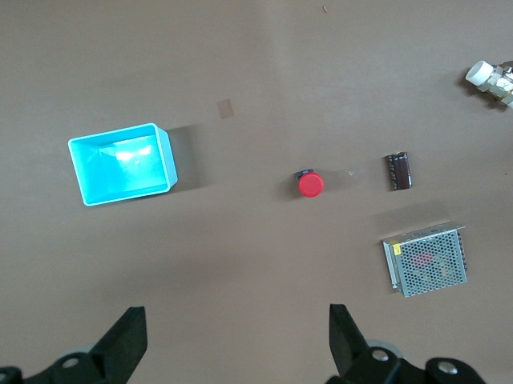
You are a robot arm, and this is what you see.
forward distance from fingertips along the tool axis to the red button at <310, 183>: 0.319 m
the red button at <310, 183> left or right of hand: right
